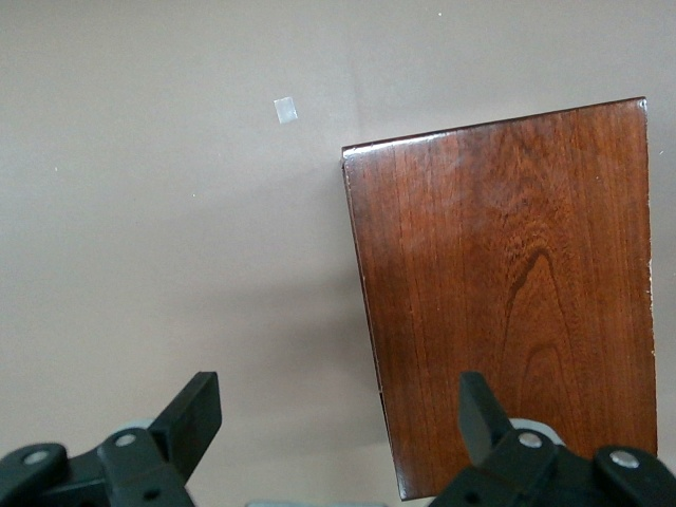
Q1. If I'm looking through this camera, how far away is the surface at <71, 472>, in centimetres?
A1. 10.4 centimetres

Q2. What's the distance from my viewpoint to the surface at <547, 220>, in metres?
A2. 0.352 metres

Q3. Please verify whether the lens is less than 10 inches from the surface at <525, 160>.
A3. No

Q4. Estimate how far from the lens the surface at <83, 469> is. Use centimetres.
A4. 10.7 centimetres

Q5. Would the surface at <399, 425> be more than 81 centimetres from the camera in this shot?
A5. No

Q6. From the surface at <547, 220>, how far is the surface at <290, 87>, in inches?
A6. 13.9 inches

